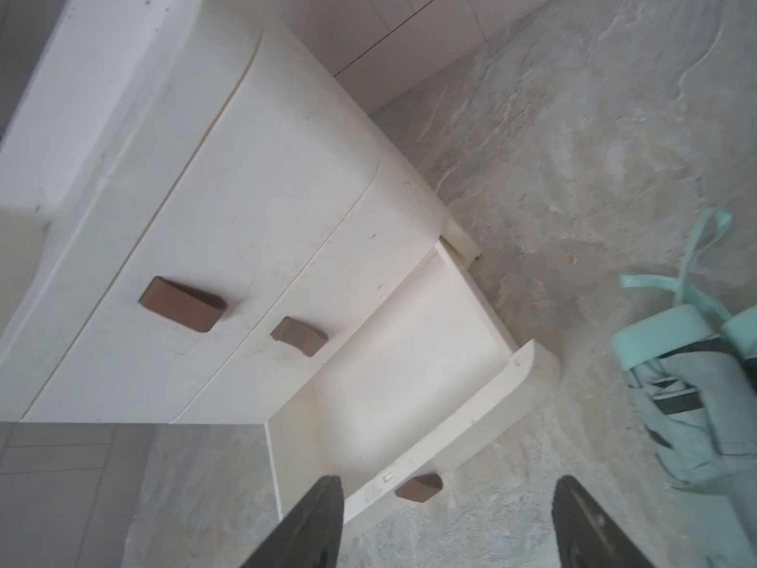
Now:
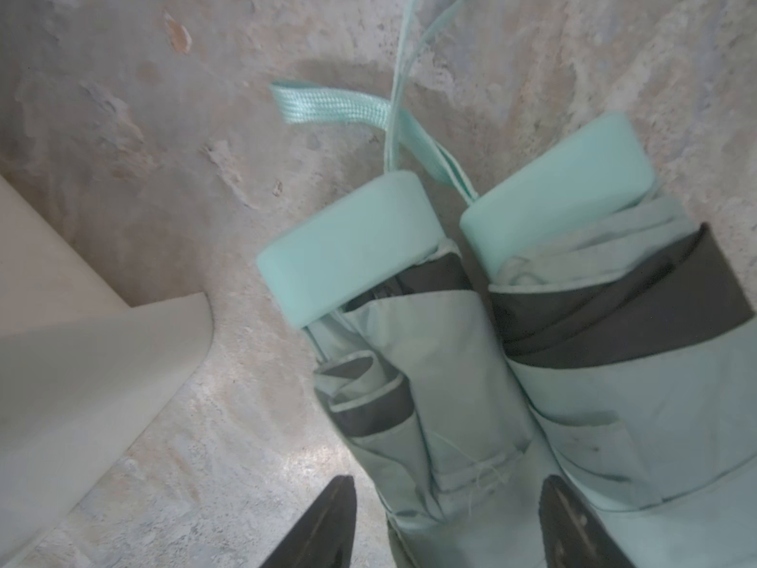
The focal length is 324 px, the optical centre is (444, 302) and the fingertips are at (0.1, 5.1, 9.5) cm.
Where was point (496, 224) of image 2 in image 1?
[747, 325]
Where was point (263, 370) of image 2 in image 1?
[584, 403]
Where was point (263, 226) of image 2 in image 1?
[596, 331]
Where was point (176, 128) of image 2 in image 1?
[562, 291]
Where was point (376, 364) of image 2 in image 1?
[680, 381]
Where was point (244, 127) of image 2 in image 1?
[594, 290]
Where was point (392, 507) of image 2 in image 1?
[688, 461]
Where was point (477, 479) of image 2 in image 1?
[750, 454]
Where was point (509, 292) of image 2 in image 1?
out of view
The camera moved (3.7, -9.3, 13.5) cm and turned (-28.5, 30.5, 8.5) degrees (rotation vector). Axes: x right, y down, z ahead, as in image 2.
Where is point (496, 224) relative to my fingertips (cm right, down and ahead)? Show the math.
Same point in image 1: (747, 325)
Lens distortion: small, but non-square pixels can throw off triangulation
Depth by eye ~ 9.2 cm
Right of the camera ~ 1.5 cm
Down from the camera ~ -2.0 cm
From the fingertips = (right, down, depth) - fingertips = (1.5, -2.0, 9.2) - (0.1, 5.1, 9.5) = (1.4, -7.1, -0.3) cm
Between the fingers? no
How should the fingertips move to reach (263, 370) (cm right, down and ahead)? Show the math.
Same point in image 1: (584, 403)
Lens distortion: small
With the camera's turn undone = (584, 403) rotated by (28.5, -30.5, -8.5) degrees = (400, 226)
Shift in y = 226 - 370 = -144 px
Pixels from centre = 226 - 302 = -76 px
Depth = (focal length * move down - pixels from centre * move ahead) / shift = (324 * (-9.3) - (-76) * 13.5) / (-144) = (-3013.2 - (-1026)) / (-144) = -1987.2 / (-144) = 13.8 cm
Right of the camera ~ -7.7 cm
Down from the camera ~ 2.7 cm
From the fingertips = (right, down, depth) - fingertips = (-7.7, 2.7, 13.8) - (0.1, 5.1, 9.5) = (-7.8, -2.4, 4.3) cm
Between the fingers? no
